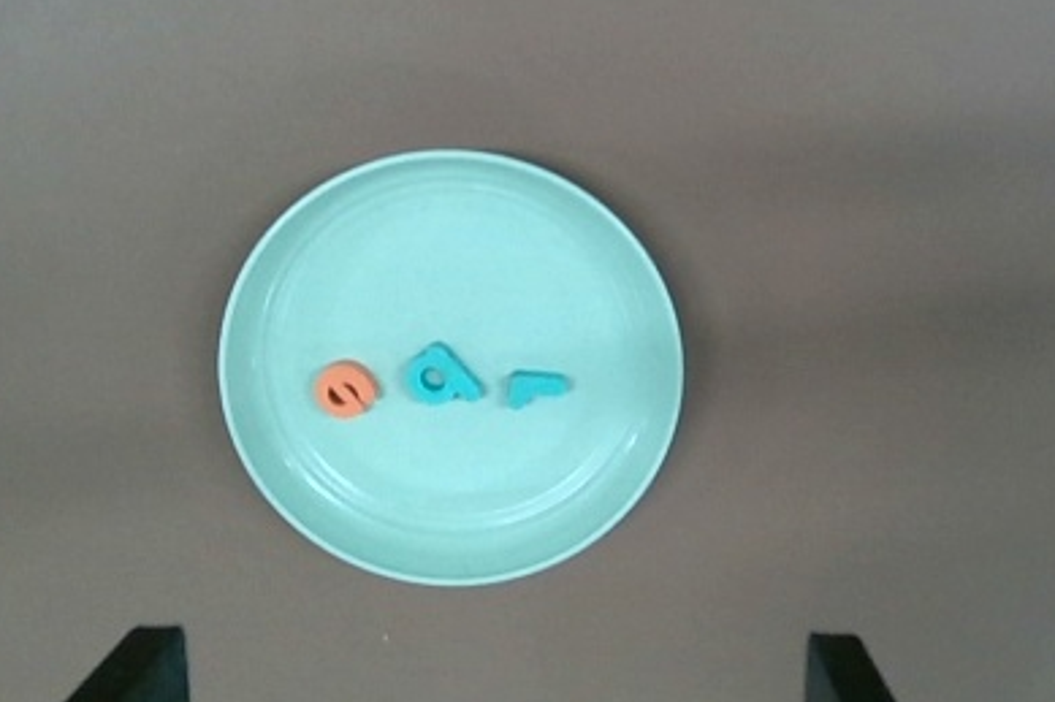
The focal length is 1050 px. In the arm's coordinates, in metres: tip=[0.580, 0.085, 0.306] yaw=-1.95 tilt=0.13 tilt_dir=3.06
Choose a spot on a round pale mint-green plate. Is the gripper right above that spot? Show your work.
Round pale mint-green plate: pixel (481, 256)
Going straight down, the gripper lands at: (518, 250)
Offset right in the picture: about -0.016 m
Offset up in the picture: about -0.002 m
Picture right, in the arm's axes = (cos(yaw), sin(yaw)) = (cos(-1.95), sin(-1.95)) = (-0.370, -0.929)
Picture up, in the arm's axes = (-sin(yaw), cos(yaw)) = (0.929, -0.370)
Move = offset right * picture right + offset up * picture up = -0.016 * (-0.370, -0.929) + (-0.002) * (0.929, -0.370) = (0.004, 0.016) m
Target = tip + move = (0.580, 0.085) + (0.004, 0.016) = (0.584, 0.101) m
Length of the move = sqrt(0.004^2 + 0.016^2) = 0.016 m
Lined up (within 0.02 m)? 0.016 < 0.02, so yes
